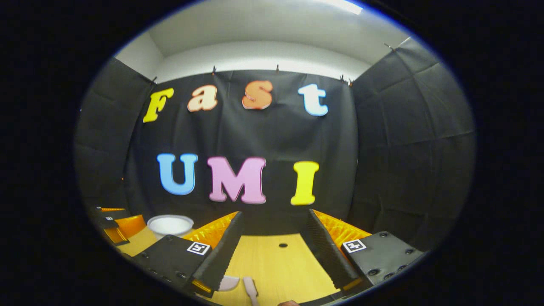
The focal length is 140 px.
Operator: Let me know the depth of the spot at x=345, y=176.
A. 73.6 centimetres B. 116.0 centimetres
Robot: A
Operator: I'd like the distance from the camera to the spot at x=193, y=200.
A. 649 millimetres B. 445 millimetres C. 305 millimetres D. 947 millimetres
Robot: A
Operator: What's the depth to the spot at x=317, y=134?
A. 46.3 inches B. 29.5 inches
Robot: B
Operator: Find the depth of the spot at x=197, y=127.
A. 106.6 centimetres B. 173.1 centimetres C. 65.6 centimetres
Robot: C
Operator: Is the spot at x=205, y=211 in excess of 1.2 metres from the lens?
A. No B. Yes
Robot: A
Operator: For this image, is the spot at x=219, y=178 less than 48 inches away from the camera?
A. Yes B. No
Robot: A
